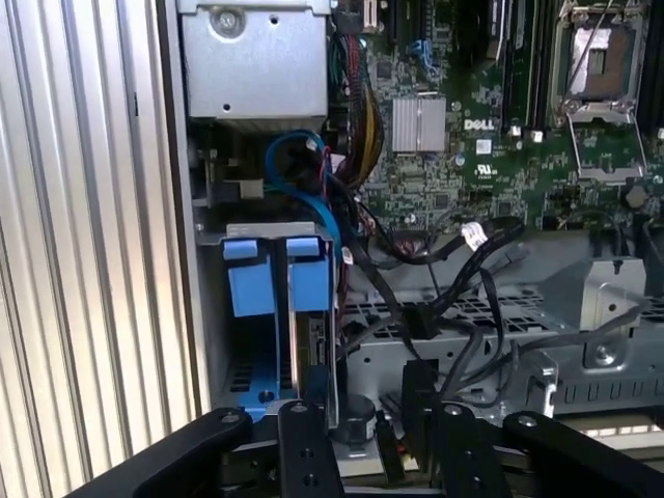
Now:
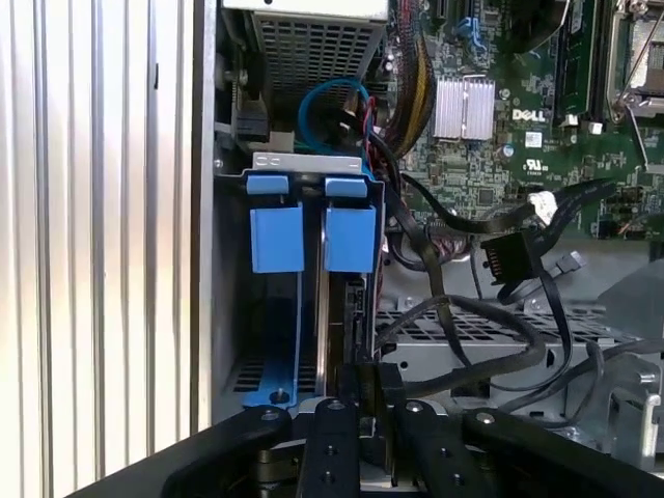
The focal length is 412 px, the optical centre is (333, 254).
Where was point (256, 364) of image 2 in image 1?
[248, 363]
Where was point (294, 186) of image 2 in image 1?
[262, 244]
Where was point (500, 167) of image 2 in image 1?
[454, 173]
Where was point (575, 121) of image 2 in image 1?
[518, 132]
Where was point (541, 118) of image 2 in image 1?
[490, 127]
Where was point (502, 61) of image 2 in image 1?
[454, 76]
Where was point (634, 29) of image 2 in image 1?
[575, 38]
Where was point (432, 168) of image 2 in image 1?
[392, 179]
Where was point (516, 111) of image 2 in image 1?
[467, 121]
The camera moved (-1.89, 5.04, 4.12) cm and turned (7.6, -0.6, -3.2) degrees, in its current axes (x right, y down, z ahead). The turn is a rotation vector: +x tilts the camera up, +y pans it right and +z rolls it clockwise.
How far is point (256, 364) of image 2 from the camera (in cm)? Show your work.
In image 1: (248, 363)
Lens distortion: small
Without the rotation = (248, 363) rotated by (-7.6, 0.6, 3.2) degrees = (241, 418)
Shift in y = 418 - 364 = 54 px
Pixels from centre = 418 - 254 = 164 px
Depth = (focal length × move down - pixels from centre × move ahead) / shift = (412 × 5.04 - 164 × 4.12) / 54 = (2076.48 - 675.68) / 54 = 1400.8 / 54 = 25.9 cm
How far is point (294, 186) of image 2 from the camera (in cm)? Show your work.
In image 1: (262, 244)
Lens distortion: small
Without the rotation = (262, 244) rotated by (-7.6, 0.6, 3.2) degrees = (265, 295)
Shift in y = 295 - 186 = 109 px
Pixels from centre = 295 - 254 = 41 px
Depth = (focal length × move down - pixels from centre × move ahead) / shift = (412 × 5.04 - 41 × 4.12) / 109 = (2076.48 - 168.92) / 109 = 1907.56 / 109 = 17.5 cm
